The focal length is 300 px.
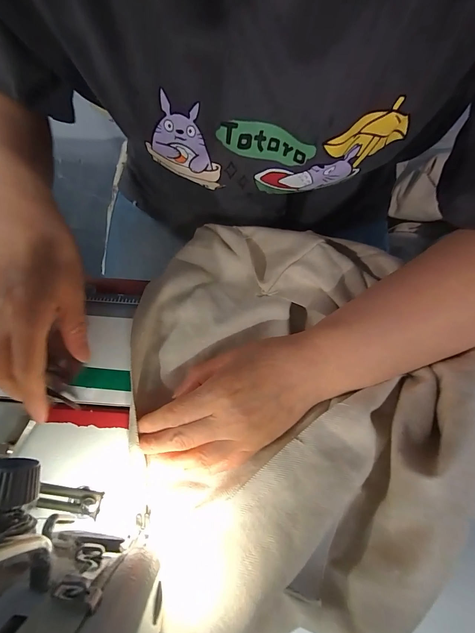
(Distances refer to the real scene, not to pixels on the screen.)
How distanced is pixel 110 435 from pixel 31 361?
0.084 meters

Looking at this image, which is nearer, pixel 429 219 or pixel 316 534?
pixel 316 534

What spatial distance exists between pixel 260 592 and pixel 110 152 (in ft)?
4.488

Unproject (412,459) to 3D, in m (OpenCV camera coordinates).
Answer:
(0.107, 0.090, 0.183)

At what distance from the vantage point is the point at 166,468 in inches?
8.65

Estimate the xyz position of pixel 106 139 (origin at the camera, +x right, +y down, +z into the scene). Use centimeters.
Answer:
(-49.2, -64.0, 116.4)

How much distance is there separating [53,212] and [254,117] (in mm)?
151

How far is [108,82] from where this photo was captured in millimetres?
219

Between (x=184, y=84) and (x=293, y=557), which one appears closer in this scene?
(x=293, y=557)

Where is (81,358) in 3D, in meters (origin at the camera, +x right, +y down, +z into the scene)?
(-0.123, 0.035, 0.223)

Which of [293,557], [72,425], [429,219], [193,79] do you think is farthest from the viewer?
[429,219]

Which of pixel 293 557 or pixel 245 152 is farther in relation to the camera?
pixel 245 152

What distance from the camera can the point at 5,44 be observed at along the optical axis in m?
0.215

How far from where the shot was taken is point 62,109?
0.980 feet

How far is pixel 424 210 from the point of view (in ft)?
1.878

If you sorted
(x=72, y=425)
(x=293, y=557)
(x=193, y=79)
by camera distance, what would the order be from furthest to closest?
(x=72, y=425), (x=193, y=79), (x=293, y=557)

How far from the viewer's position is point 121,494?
8.20 inches

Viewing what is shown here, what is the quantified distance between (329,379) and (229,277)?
139 mm

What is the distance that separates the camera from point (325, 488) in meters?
0.194

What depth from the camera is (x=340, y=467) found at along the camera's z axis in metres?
0.199

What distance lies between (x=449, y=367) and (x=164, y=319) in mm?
219

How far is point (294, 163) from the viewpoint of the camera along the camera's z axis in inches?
9.23

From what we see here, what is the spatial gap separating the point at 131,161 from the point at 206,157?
0.268m
